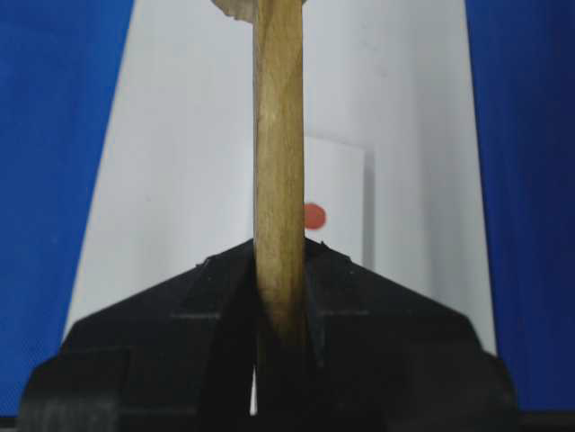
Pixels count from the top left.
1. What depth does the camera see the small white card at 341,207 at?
Around 33.5 cm
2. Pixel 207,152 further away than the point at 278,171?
Yep
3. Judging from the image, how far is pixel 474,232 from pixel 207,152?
Around 17.3 cm
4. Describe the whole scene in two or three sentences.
A black gripper at the bottom of the view meets a long, light-brown, wood-like piece that runs up to the top edge. Behind it is a white rectangular surface with a smaller white rectangle bearing a red dot. Blue areas border the white surface on the left and right.
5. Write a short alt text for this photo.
Gripper and wooden-looking stick above white surface
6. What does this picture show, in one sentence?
It shows a black gripper with a tan, wooden-looking stick in front of a pale surface, where a small white rectangle with a red dot is partly hidden.
